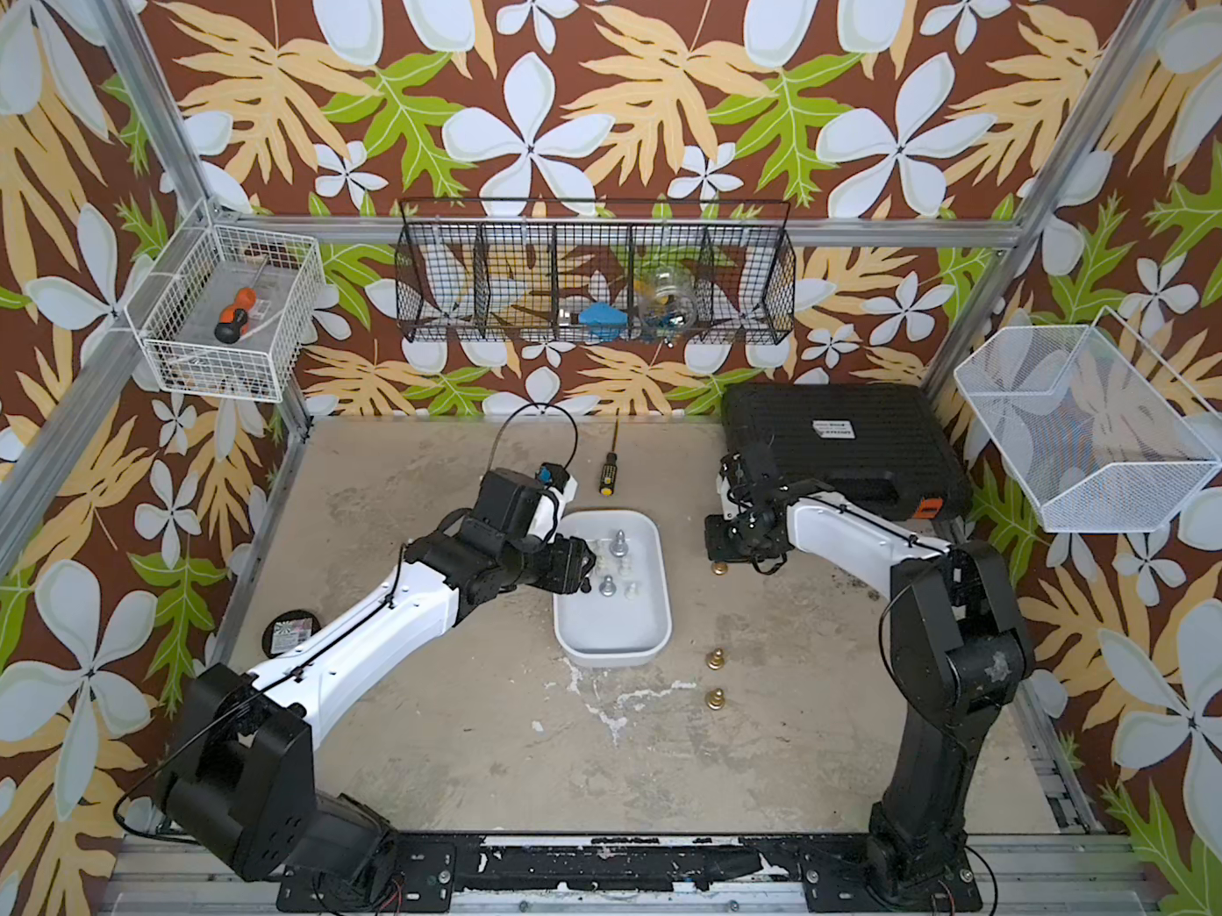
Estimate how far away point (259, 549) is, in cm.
110.9
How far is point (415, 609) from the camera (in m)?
0.545
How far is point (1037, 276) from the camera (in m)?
0.952
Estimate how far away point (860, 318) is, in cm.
110.4
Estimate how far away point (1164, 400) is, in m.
0.725
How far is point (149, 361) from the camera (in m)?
0.775
